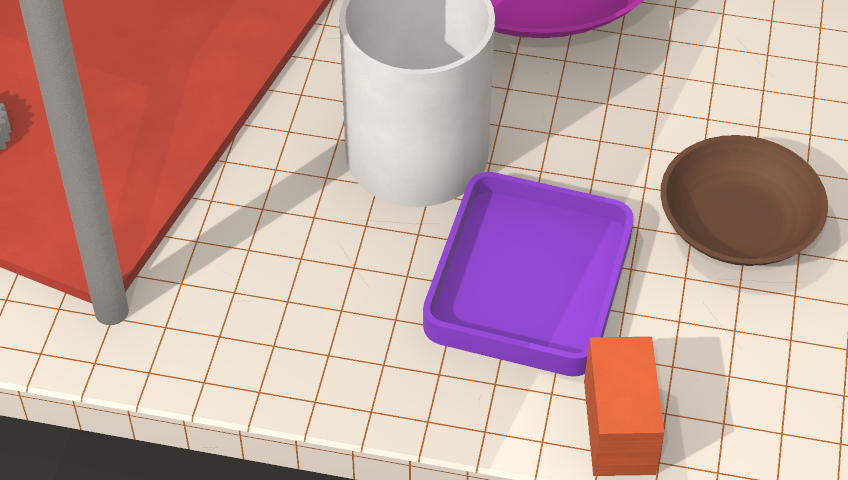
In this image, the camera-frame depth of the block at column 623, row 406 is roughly 81 centimeters.
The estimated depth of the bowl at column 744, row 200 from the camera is 92 centimeters.
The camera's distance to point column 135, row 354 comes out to 87 centimeters.
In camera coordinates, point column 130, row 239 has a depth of 90 centimeters.
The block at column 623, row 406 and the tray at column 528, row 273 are 11 centimeters apart.
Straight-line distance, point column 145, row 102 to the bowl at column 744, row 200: 32 centimeters.
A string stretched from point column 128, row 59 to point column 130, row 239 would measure 13 centimeters.
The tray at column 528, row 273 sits 90 centimeters from the camera.
